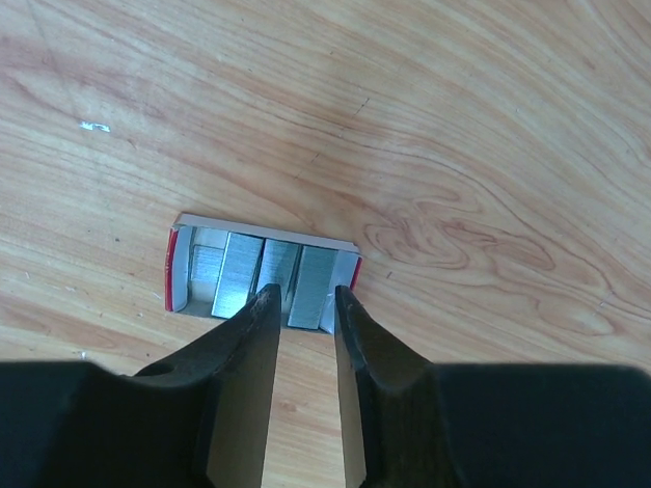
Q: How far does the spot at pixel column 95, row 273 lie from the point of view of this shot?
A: 154 mm.
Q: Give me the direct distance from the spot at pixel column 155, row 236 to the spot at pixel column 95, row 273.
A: 30 mm.
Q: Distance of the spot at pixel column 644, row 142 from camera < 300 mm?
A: Yes.
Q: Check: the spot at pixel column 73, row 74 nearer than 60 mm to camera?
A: No.
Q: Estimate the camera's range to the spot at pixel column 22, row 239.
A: 146 mm.
